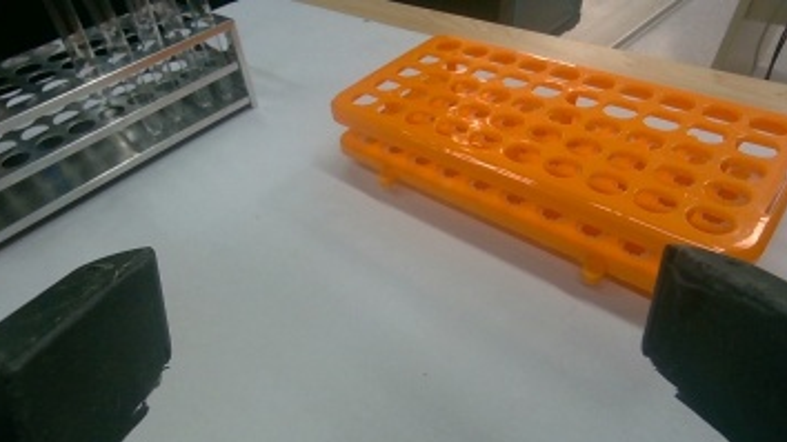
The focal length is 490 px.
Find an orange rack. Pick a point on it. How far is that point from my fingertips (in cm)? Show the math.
Where the fingertips would meet: at (409, 294), depth: about 11.2 cm
Orange rack: at (579, 143), depth: about 25.6 cm
Ahead = object depth - fingertip depth = 25.6 - 11.2 = 14.4 cm
Right of the fingertips: about 10.2 cm
Down from the fingertips: about -7.2 cm
Distance = sqrt(ahead^2 + right^2 + down^2) = sqrt(14.4^2 + 10.2^2 + (-7.2)^2) = 19.1 cm
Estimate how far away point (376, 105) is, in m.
0.301
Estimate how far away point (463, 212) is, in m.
0.298
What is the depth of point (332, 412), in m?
0.215
